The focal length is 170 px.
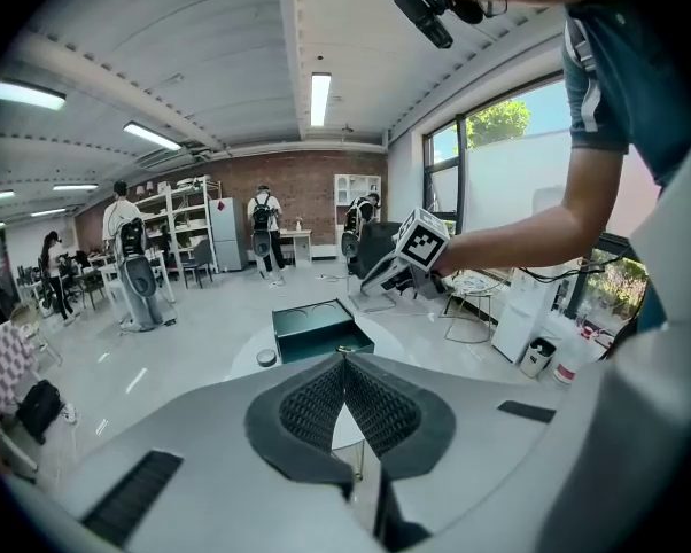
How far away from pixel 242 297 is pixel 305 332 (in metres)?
2.363

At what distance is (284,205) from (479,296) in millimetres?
4090

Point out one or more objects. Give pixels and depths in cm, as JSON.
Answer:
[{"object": "box", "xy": [319, 329], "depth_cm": 50.9}]

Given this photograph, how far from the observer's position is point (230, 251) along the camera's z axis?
333.1 cm

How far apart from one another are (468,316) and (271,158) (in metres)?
4.834

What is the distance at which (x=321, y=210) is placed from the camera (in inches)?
157.57

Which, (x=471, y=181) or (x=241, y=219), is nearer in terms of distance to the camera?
(x=471, y=181)

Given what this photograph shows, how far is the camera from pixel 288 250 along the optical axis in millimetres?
4064

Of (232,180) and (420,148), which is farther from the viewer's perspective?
(232,180)

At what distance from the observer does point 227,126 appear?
7.607ft

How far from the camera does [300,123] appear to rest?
2.453 metres

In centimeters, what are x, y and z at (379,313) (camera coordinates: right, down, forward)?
(40.7, 45.1, 204.2)

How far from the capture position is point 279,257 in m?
3.419

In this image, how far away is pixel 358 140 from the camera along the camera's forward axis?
364.1 centimetres

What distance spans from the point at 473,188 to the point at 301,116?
301.6 cm

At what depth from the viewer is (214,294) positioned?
7.983 feet

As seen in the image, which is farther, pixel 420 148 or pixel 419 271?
pixel 420 148

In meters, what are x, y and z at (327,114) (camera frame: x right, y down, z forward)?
(-0.328, -3.034, 2.485)
